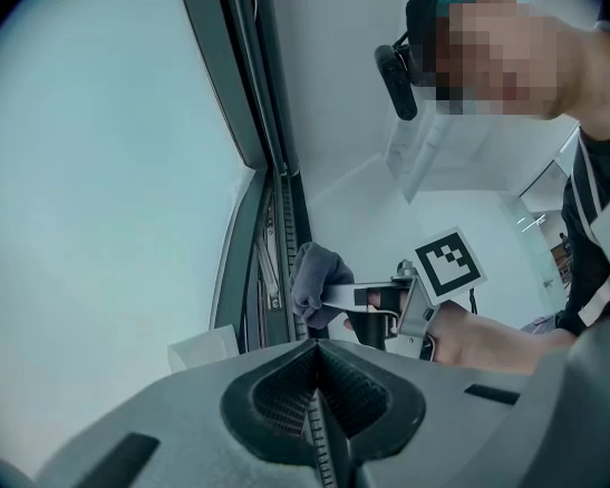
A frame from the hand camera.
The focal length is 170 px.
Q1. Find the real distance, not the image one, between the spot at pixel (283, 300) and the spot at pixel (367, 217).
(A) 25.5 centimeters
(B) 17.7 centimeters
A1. (A)

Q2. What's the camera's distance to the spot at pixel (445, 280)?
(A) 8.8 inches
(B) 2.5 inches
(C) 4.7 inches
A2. (C)

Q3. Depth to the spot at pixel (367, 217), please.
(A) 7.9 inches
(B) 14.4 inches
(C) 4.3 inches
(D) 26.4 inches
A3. (B)

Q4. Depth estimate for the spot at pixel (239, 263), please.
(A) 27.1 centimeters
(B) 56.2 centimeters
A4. (A)

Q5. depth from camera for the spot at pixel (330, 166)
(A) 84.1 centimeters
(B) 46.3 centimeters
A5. (B)

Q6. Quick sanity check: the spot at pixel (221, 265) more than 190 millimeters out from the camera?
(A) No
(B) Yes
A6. (B)

